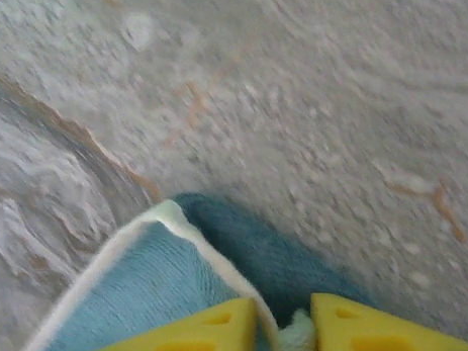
Is the towel @ (195, 253) sitting left or right of the fingertips?
Answer: The towel @ (195, 253) lies to the gripper's left.
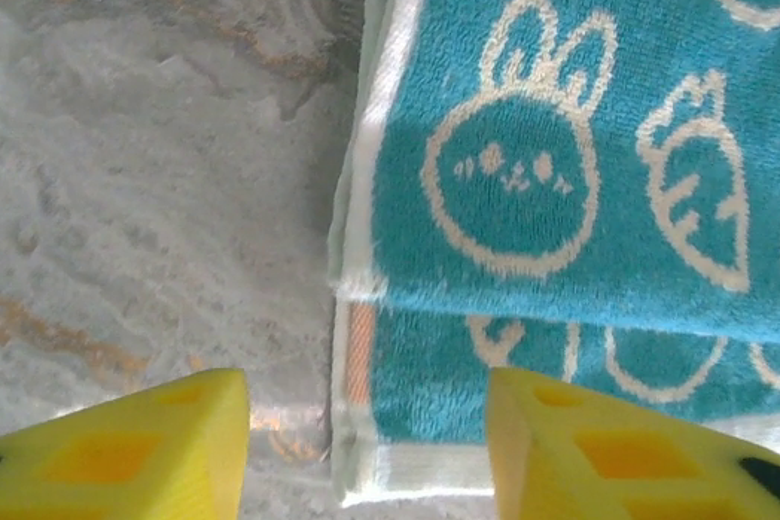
Is the towel @ (581, 194) sitting left or right of the fingertips?
Answer: The towel @ (581, 194) lies to the gripper's right.
